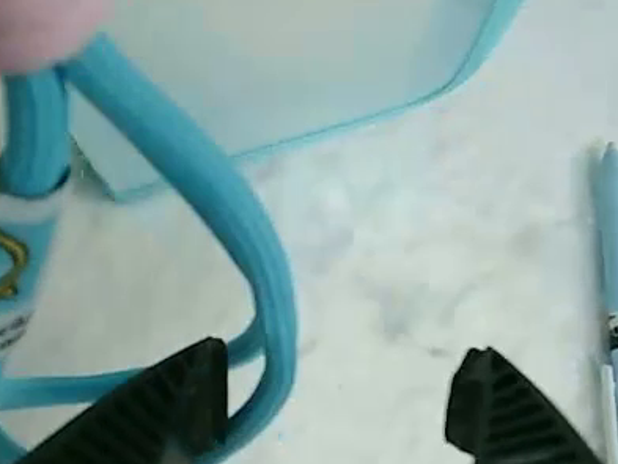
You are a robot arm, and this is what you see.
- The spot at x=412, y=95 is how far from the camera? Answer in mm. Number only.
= 268
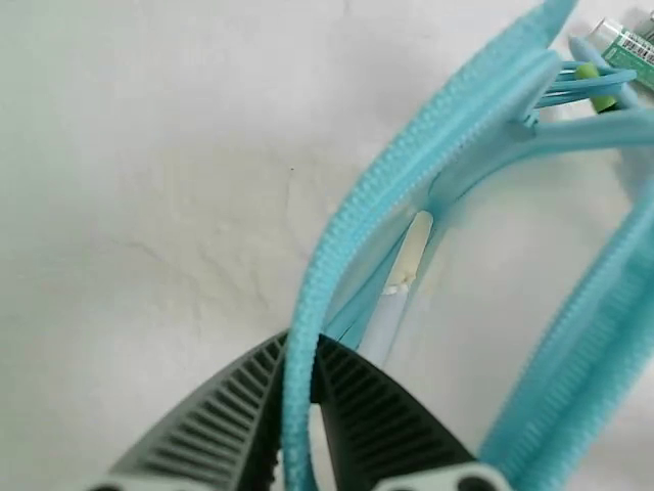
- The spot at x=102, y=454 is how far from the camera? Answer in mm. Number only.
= 289
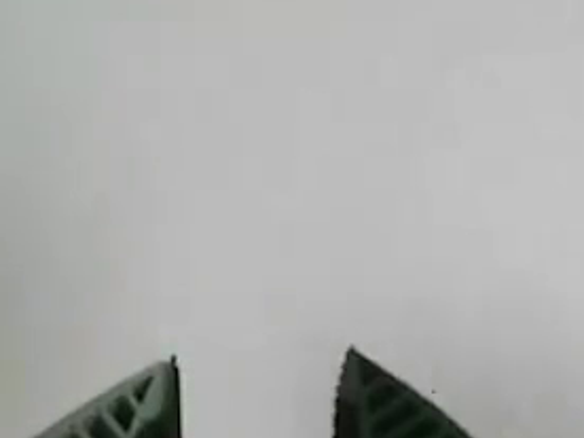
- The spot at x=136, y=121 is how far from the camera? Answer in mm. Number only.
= 459
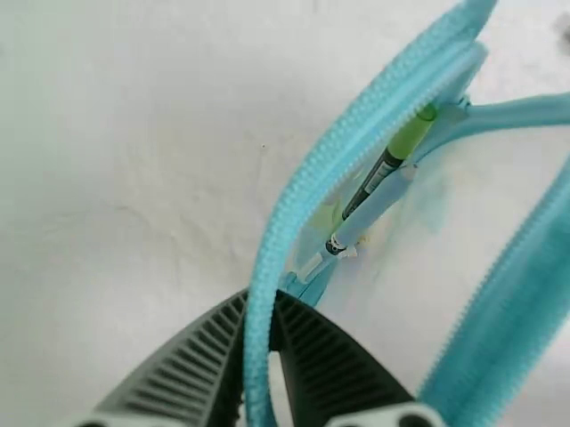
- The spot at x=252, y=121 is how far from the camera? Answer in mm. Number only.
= 300
